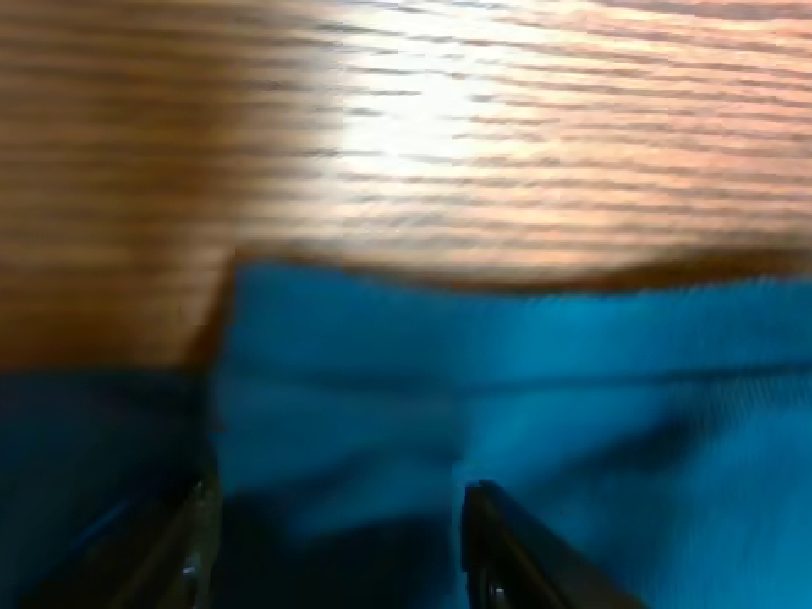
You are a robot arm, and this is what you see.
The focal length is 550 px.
The axial distance from the jaws to the cloth at (665, 413) is 2.2 cm.
Pointing the fingers straight at the cloth at (665, 413) calls for a shift of 6.8 cm to the right and 0.2 cm up.
